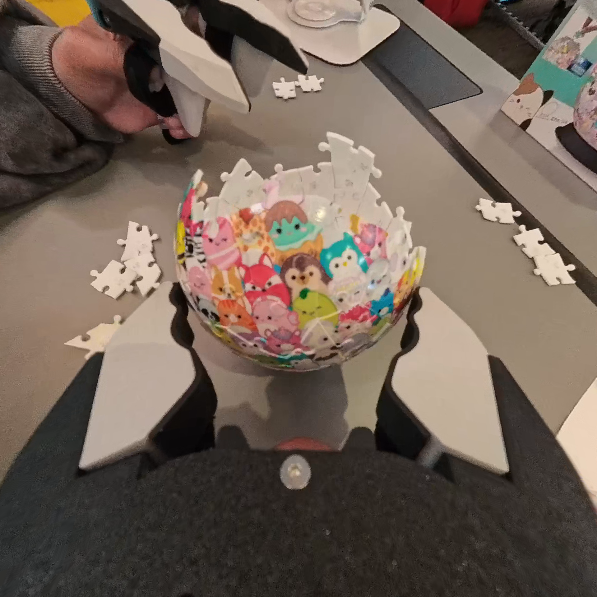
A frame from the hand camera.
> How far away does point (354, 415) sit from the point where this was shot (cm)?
Roughly 17.7 centimeters from the viewpoint.
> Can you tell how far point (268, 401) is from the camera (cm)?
I'd say 17.8 centimeters.
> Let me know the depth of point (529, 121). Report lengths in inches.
Close to 11.6 inches.
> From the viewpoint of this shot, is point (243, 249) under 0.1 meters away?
yes
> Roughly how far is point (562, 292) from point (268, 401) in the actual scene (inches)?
About 10.6 inches.
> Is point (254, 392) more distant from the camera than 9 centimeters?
yes
